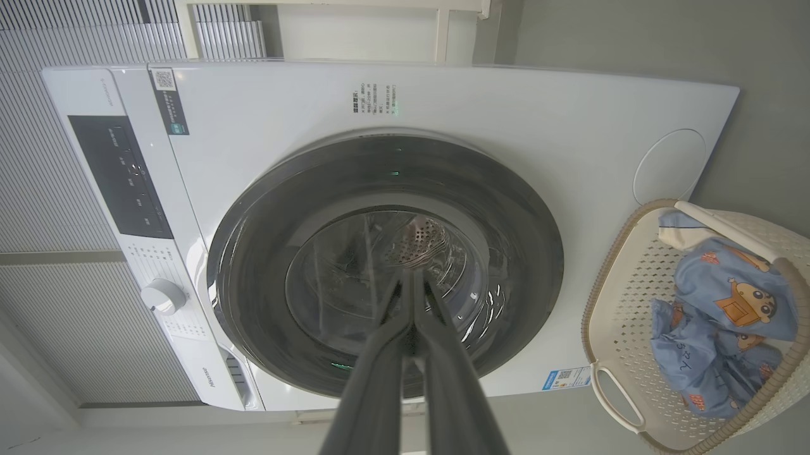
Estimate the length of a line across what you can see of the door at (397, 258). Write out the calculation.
Actual size ~ 42.4 cm
Edges: (216, 285), (559, 235)
Size in the image = sqrt((559 - 216)**2 + (285 - 235)**2) = 347 px
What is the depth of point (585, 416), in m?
0.712
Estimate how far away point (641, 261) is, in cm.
44.8
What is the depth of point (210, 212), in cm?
38.3
